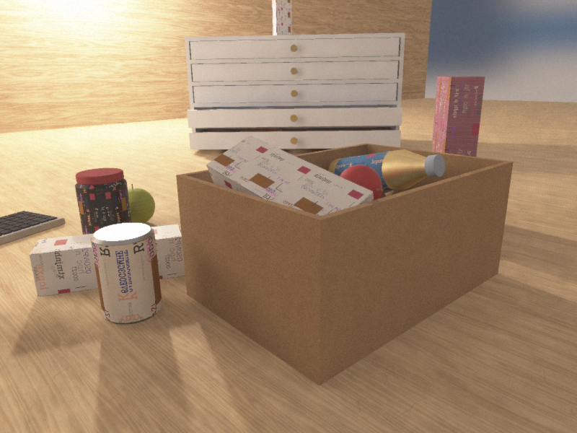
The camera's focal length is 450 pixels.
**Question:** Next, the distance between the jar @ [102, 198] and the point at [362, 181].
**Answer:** The estimated distance from the point at [362, 181] to the jar @ [102, 198] is 45.8cm.

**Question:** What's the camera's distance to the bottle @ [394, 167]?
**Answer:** Looking through the camera, the bottle @ [394, 167] is about 62.9cm away.

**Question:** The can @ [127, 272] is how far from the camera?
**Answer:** The can @ [127, 272] has a depth from the camera of 52.9cm.

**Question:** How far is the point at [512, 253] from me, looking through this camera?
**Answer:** The distance between the lens and the point at [512, 253] is 74.9cm.

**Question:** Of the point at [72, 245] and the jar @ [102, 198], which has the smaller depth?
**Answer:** Depth-wise, of the point at [72, 245] and the jar @ [102, 198], the nearer is the point at [72, 245].

